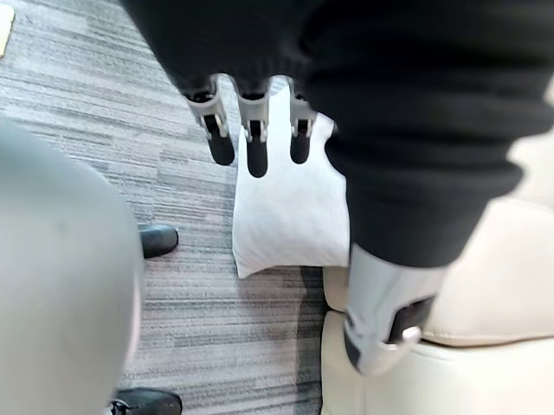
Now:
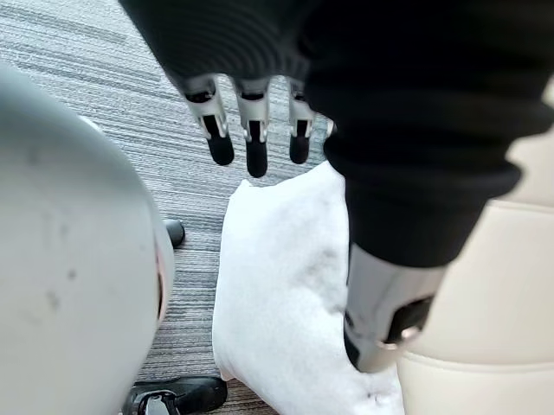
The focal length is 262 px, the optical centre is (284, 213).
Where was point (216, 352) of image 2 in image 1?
[238, 242]
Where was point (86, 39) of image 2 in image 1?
out of view
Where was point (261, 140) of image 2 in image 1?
on the gripper
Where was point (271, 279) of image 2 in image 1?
hidden
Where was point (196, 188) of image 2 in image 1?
hidden
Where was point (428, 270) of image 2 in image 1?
on the gripper
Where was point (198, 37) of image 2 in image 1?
on the gripper
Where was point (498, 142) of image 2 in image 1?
on the gripper
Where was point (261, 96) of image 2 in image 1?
on the gripper
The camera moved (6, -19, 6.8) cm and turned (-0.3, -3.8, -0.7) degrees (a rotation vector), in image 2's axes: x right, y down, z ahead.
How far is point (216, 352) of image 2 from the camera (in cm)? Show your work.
Same point in image 1: (238, 242)
Lens distortion: small
Without the rotation = (238, 242) rotated by (0.3, 3.8, 0.7) degrees = (255, 240)
Parallax in y = 240 - 352 = -112 px
Pixels from centre = 240 - 213 = 27 px
Depth = (focal length * move down - pixels from centre * move ahead) / parallax = (262 * (-19) - 27 * 6.8) / (-112) = (-4978 - 183.6) / (-112) = -5161.6 / (-112) = 46.1 cm
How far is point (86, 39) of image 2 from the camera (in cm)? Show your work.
Same point in image 1: out of view, so can't triangulate
Depth ~ 54.5 cm
